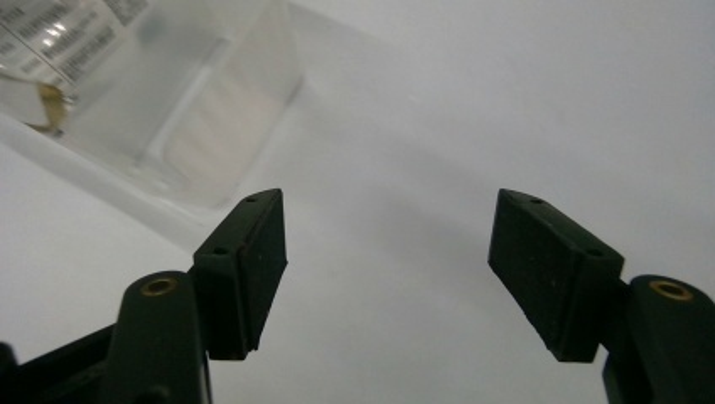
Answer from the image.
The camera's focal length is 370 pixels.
Which is nearest the camera out of pixel (339,345) and pixel (145,170)? Reply in plain English.
When pixel (339,345) and pixel (145,170) are compared by distance to the camera, the closer is pixel (339,345).
In this picture, how far from the camera is pixel (459,243)? Roughly is fine. Reply in plain English.
The distance between the camera and pixel (459,243) comes out to 23 cm.
does pixel (154,162) sit further than 14 cm away from the lens
Yes
For pixel (665,174) and pixel (188,150), whose distance to the camera is larger? Reply in plain English.
As for pixel (665,174) and pixel (188,150), the farther away is pixel (665,174).
What's the depth of pixel (103,157) in this frame? Roughly is fine. Reply in plain English.
The scene depth at pixel (103,157) is 27 cm.
